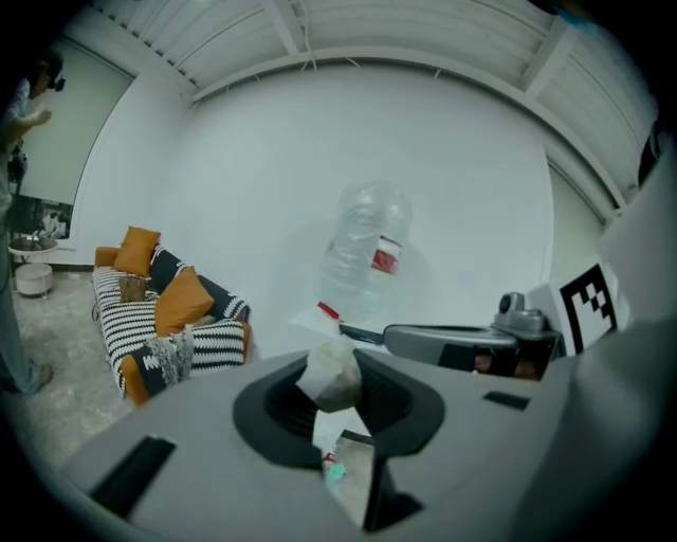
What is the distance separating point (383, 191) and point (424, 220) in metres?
0.361

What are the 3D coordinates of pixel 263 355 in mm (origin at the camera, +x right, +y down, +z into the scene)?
(-437, 502, 836)

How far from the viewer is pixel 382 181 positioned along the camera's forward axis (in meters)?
0.450

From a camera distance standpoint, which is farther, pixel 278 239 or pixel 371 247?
pixel 278 239

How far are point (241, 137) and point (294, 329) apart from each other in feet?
4.870

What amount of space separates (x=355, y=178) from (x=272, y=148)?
638 millimetres

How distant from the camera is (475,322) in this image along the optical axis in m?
0.617

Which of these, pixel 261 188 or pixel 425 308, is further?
pixel 261 188

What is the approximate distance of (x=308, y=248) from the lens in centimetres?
79.4

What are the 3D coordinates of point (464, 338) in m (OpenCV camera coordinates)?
(0.084, 0.045, 0.084)

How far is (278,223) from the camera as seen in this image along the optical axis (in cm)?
83.3

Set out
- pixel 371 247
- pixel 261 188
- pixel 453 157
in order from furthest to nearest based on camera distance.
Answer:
pixel 261 188 → pixel 453 157 → pixel 371 247

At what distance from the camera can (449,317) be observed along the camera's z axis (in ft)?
2.119

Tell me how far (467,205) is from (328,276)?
0.771 metres

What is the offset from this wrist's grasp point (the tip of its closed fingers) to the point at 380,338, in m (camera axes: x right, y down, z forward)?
(0.128, 0.162, 0.367)

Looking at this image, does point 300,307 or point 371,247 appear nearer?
point 371,247

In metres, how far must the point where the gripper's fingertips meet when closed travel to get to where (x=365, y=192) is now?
0.461

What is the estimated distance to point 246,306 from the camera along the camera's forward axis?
0.846m

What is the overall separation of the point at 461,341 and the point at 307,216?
2.703 ft

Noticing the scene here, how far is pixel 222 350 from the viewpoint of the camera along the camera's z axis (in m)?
0.596

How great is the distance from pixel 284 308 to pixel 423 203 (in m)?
0.885

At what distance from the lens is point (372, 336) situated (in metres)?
0.471

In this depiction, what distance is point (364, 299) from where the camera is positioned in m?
0.465

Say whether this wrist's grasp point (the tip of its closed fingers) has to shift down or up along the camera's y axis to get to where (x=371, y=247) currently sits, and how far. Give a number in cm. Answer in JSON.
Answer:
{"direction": "up", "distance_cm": 12.1}

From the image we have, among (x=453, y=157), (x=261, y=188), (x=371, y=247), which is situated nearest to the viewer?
(x=371, y=247)

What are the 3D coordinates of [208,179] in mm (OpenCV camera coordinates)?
(-1045, -744, 983)

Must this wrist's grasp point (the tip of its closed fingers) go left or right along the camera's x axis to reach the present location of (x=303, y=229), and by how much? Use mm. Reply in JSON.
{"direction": "left", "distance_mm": 187}
